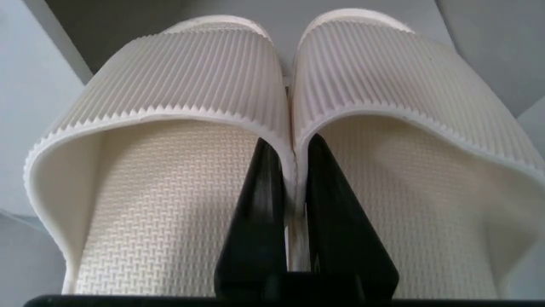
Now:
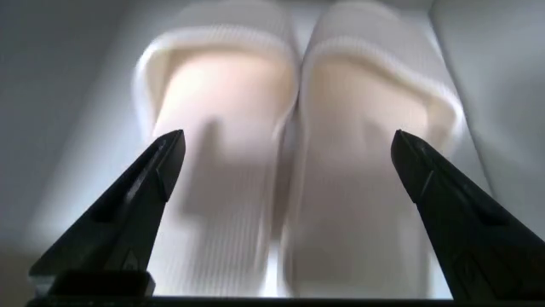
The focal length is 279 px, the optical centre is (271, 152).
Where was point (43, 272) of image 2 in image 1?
on the gripper
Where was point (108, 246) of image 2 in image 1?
on the gripper
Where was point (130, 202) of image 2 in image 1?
on the gripper
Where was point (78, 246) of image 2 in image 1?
on the gripper
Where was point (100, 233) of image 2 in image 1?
on the gripper
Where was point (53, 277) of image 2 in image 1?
on the gripper
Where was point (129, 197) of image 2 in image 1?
on the gripper
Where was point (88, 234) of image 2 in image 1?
on the gripper
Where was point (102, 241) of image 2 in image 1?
on the gripper
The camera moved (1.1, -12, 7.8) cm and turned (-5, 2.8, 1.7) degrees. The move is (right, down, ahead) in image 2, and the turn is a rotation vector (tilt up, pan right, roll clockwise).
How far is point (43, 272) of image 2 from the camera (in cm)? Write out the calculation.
In image 1: it moves with the camera, so can't triangulate
Estimated depth ~ 6.0 cm
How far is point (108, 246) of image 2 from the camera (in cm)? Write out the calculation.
In image 1: it moves with the camera, so can't triangulate
Estimated depth ~ 6.7 cm
